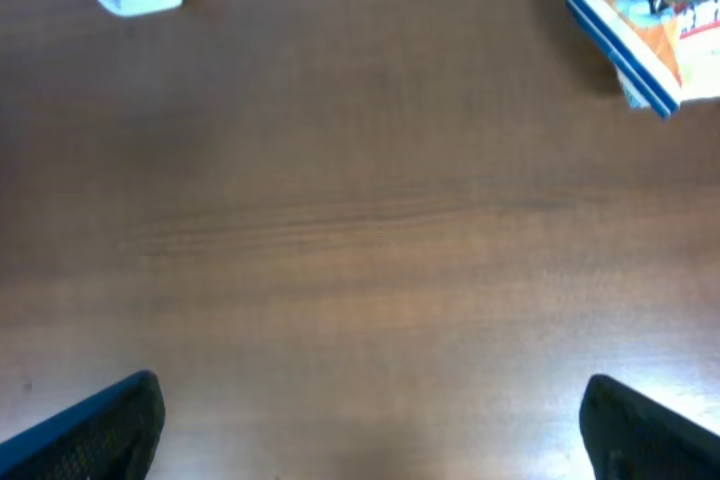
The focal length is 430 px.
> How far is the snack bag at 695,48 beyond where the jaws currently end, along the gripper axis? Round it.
0.34 metres
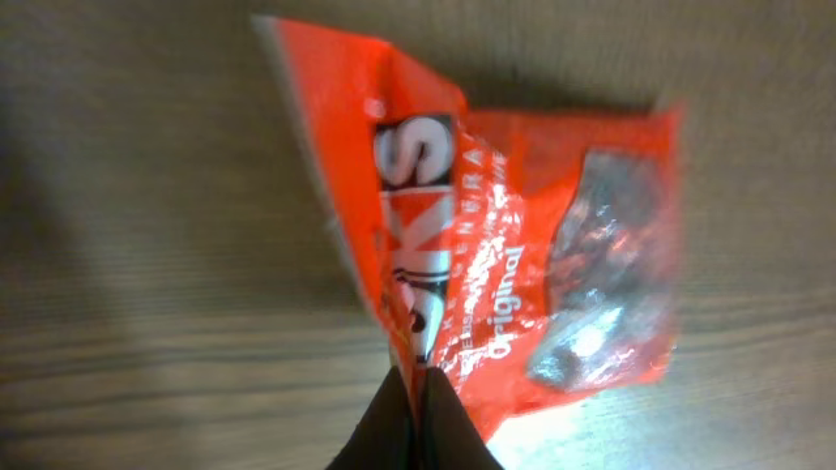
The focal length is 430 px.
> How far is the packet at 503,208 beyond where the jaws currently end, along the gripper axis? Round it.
0.06 metres
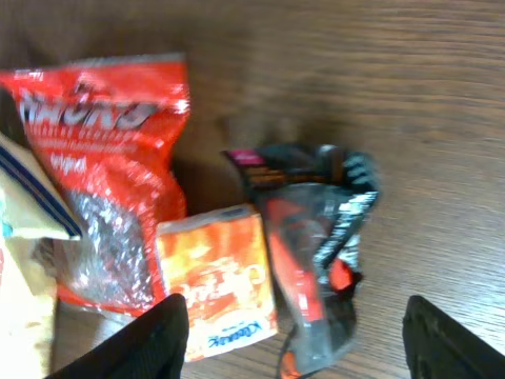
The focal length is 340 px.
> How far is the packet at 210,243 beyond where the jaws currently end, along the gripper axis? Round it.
0.07 metres
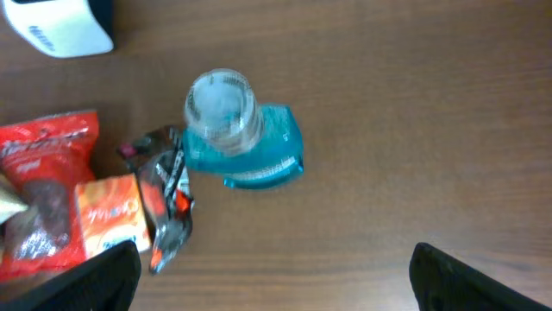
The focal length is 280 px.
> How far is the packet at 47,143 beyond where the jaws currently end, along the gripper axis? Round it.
0.19 metres
